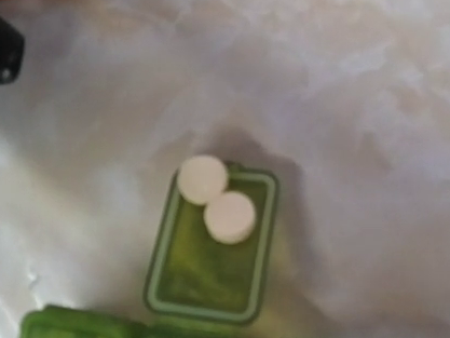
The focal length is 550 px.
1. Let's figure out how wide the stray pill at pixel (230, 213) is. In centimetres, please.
1.3 centimetres
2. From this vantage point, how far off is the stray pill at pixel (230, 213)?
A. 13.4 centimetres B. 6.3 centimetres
A. 13.4 centimetres
